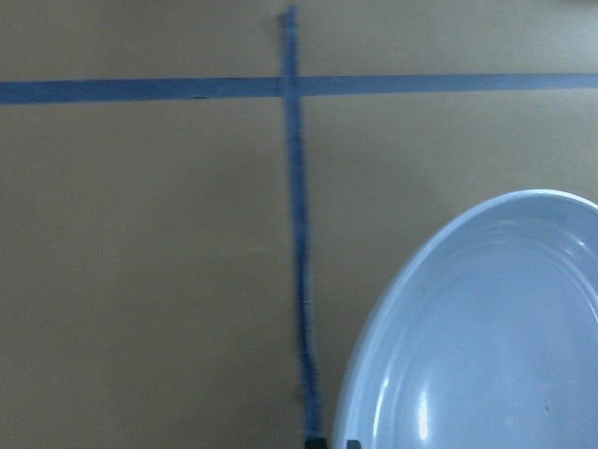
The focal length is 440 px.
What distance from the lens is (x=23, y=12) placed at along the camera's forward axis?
186mm

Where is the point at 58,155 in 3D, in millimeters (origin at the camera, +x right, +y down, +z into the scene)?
(-103, -29, 189)

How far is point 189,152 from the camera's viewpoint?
21.0 cm

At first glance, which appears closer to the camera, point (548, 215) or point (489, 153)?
point (548, 215)

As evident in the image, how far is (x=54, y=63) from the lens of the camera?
191mm

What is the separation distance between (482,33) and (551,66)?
0.208 ft

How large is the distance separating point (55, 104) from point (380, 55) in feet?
0.55

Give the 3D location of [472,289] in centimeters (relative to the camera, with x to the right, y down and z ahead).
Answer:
(8.1, 3.0, 20.5)

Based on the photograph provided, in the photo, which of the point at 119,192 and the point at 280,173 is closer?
the point at 119,192

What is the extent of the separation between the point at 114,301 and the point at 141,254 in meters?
0.02

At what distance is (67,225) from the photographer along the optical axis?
0.623ft

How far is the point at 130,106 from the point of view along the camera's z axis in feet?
0.66

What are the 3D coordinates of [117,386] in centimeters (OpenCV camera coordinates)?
(-8.0, 7.1, 19.4)

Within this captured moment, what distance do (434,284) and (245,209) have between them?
0.10 metres

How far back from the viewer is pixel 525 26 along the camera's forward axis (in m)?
0.29

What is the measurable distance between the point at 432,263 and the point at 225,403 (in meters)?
0.12

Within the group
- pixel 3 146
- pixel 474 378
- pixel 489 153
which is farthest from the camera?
pixel 489 153

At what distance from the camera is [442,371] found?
0.20 m

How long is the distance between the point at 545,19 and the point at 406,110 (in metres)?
0.14

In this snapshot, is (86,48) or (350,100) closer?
(86,48)

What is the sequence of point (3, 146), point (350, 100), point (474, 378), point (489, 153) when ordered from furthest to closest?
point (489, 153) → point (350, 100) → point (474, 378) → point (3, 146)

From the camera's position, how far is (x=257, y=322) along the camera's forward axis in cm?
21.9

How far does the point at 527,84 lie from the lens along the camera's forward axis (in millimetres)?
292
